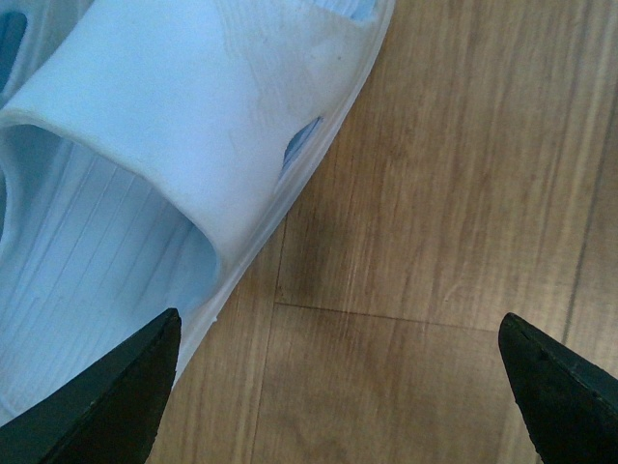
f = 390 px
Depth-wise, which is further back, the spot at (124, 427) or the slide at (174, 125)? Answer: The slide at (174, 125) is farther.
